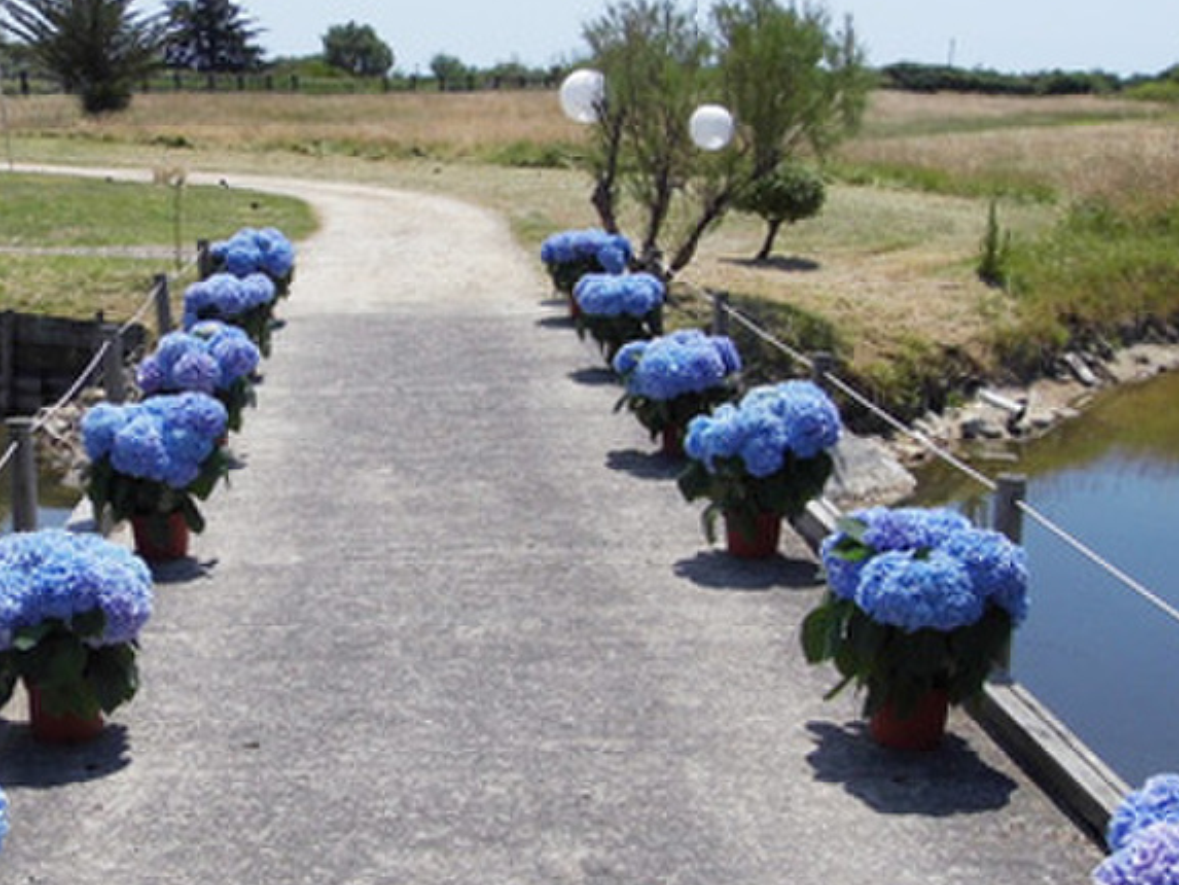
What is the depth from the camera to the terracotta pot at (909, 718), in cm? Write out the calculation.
Opposite edges: (867, 718), (949, 718)
Actual span across the line of sight ≈ 33.0 cm
Apparent span = 949 − 867 = 82 px
Focal length ≈ 1790 px
Depth = focal length × actual span / apparent span = 1790 × 33.0 / 82 = 720.4 cm
